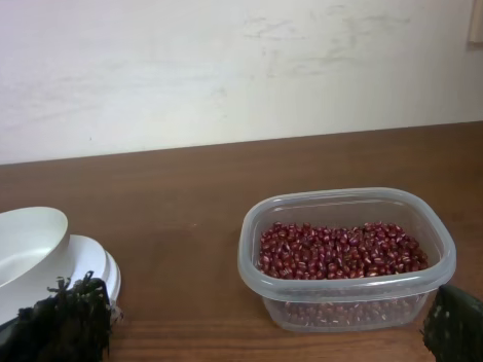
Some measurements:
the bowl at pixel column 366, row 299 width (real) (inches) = 6.0
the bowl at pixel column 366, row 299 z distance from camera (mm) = 215
